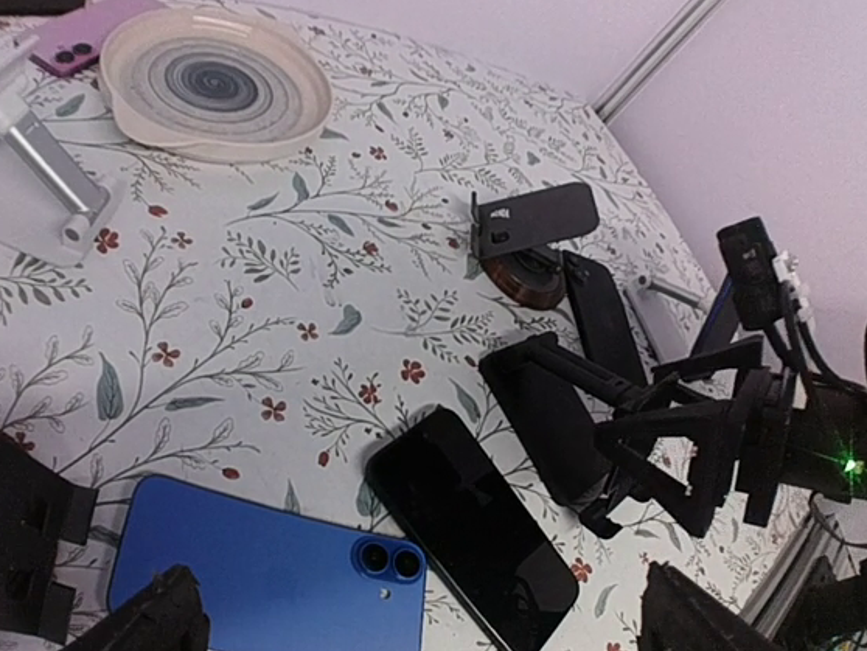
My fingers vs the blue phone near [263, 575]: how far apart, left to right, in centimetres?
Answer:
7.0 to the left
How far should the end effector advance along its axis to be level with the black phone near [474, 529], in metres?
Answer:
0.142
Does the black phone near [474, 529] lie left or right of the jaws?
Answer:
right
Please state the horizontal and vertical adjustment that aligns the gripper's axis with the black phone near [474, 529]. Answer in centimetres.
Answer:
2.9 to the right; 12.8 down
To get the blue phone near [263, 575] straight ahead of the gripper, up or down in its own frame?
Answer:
down
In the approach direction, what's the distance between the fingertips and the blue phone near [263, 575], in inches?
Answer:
3.3
